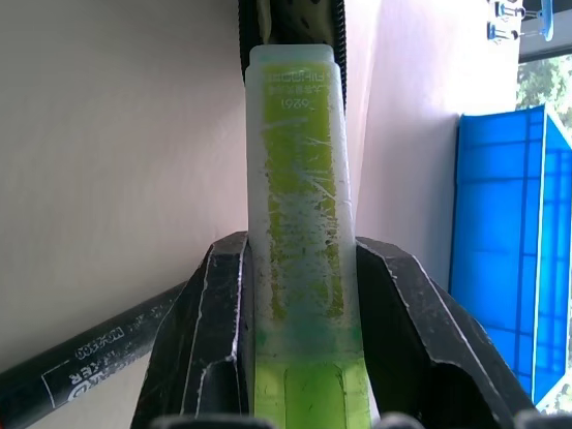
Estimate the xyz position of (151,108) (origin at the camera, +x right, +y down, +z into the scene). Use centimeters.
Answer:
(-5.2, -4.1, 15.4)

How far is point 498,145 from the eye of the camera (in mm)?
393

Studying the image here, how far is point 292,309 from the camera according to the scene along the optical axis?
0.083 meters

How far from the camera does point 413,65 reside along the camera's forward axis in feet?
1.165

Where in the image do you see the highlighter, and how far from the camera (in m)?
(301,204), 0.088 m

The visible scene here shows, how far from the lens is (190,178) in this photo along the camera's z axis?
169 mm

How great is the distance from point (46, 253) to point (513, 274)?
378mm

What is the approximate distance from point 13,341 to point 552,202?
57.9 cm

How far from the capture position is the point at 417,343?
6.1 centimetres

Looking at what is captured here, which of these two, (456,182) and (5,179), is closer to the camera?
(5,179)

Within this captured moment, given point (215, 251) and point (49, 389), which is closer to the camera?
point (215, 251)

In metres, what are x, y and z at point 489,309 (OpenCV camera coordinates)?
(0.188, 0.088, 0.384)

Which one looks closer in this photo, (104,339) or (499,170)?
(104,339)

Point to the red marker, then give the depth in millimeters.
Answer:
(78,363), 129 millimeters

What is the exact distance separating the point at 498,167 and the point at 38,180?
38.7cm

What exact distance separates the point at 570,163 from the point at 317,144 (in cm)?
53.5

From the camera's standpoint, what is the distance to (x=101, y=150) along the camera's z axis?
5.60 inches

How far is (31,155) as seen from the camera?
0.412 feet

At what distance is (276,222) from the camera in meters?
0.087
